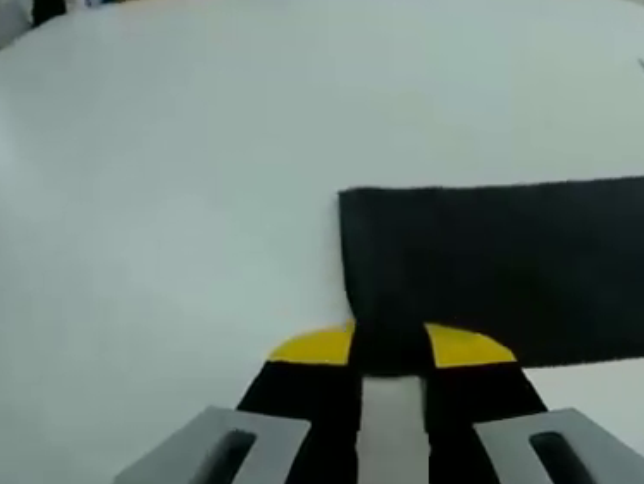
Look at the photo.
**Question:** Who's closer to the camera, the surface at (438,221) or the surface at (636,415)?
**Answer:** The surface at (636,415).

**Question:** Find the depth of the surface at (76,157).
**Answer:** Approx. 25.7 cm.

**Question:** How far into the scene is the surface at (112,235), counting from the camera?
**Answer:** Approx. 19.1 cm.

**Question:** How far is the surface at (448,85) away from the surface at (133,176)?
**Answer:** Approx. 24.7 cm.

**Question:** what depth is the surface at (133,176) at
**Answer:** Approx. 22.8 cm.

